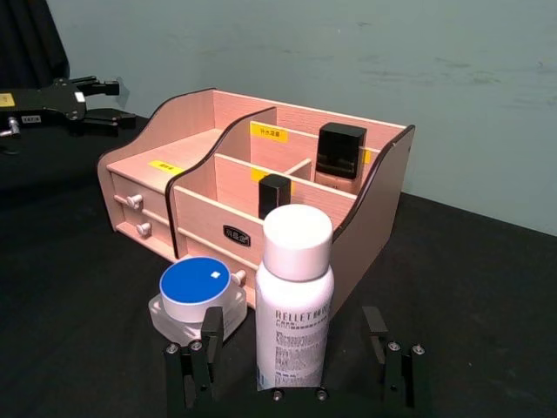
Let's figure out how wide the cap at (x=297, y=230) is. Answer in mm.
33mm.
